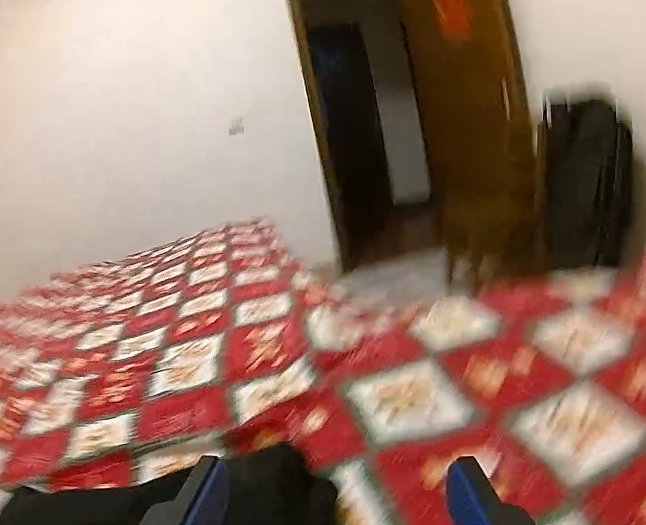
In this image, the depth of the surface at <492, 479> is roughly twenty-two centimetres.
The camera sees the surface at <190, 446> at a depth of thirty-two centimetres.
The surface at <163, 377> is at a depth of forty-six centimetres.
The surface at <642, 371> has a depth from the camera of twenty-nine centimetres.
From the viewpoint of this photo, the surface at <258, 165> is two hundred forty-six centimetres away.
